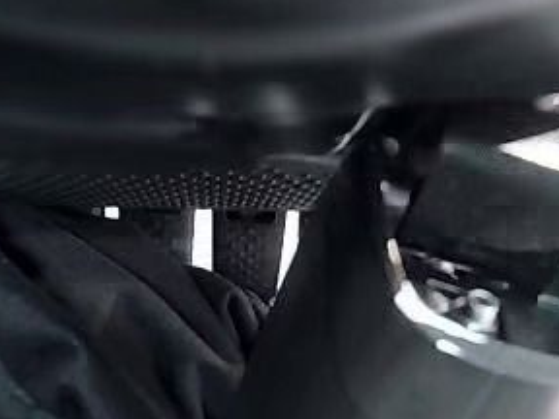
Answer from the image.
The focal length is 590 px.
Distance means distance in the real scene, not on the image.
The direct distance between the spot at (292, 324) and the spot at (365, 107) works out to 0.03 m.
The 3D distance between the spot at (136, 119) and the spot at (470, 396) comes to 0.05 m.
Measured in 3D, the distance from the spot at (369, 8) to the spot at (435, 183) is 0.02 m.
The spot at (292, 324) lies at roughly 0.08 m from the camera.
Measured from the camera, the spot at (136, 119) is 0.06 m away.
